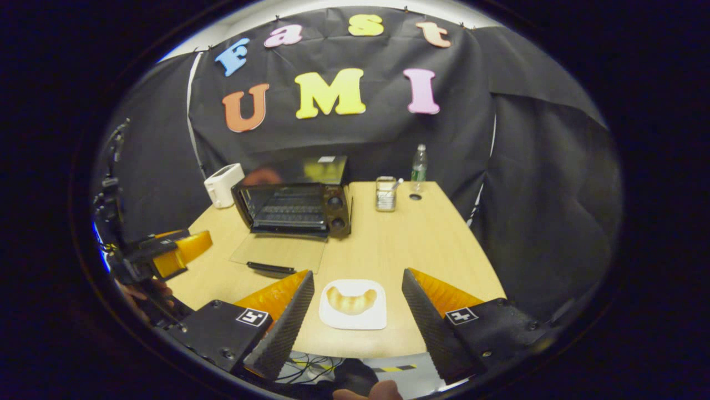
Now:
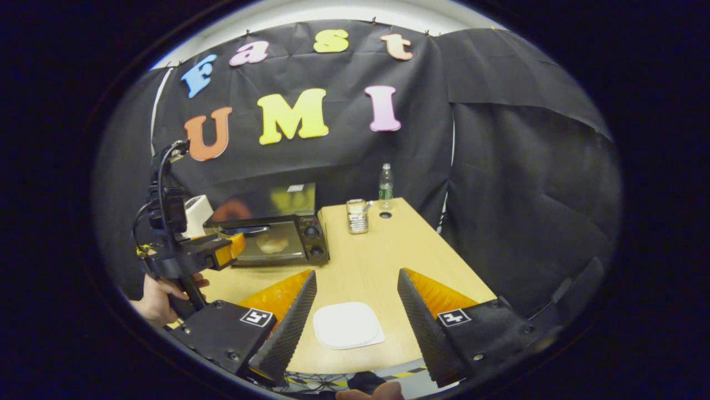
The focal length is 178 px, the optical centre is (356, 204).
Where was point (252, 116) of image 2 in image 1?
[289, 93]
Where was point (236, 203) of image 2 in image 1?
[267, 170]
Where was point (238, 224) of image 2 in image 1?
[266, 189]
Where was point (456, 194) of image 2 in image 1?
[491, 187]
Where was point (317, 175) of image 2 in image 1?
[350, 149]
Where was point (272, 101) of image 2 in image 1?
[309, 79]
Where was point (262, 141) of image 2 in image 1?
[298, 115]
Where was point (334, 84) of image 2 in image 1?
[372, 65]
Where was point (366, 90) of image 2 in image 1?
[405, 72]
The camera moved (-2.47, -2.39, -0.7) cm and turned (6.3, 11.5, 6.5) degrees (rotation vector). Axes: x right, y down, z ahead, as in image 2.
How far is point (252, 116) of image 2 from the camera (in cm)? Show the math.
Same point in image 1: (289, 93)
Lens distortion: too large to triangulate
Depth by eye ≈ 66.7 cm
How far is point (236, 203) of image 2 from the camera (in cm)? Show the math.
Same point in image 1: (267, 170)
Lens distortion: too large to triangulate
Depth by eye ≈ 45.5 cm
